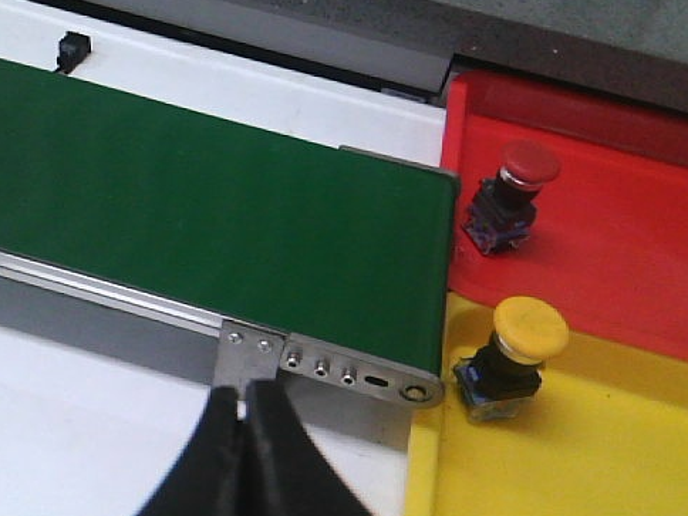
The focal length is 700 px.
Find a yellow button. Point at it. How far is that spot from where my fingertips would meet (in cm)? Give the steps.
Where the fingertips would meet: pixel (259, 439), depth ≈ 11.7 cm
Yellow button: pixel (532, 329), depth ≈ 35.3 cm
Ahead = object depth - fingertip depth = 35.3 - 11.7 = 23.6 cm
Right of the fingertips ≈ 14.3 cm
Down from the fingertips ≈ 0.9 cm
Total distance = sqrt(ahead^2 + right^2 + down^2) = sqrt(23.6^2 + 14.3^2 + 0.9^2) = 27.6 cm
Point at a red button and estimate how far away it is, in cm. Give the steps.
Pixel: (532, 164)
Edges: (503, 162), (559, 162)
Apparent size = 559 - 503 = 56 px
True size ≈ 3.5 cm
Depth = focal length * true size / apparent size = 700 * 3.5 / 56 = 43.8 cm
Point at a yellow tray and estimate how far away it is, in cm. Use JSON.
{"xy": [566, 502], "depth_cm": 37.4}
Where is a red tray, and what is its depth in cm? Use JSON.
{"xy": [610, 253], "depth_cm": 50.2}
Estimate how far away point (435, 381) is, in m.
0.34
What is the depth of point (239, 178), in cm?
41.5
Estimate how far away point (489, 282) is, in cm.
47.2
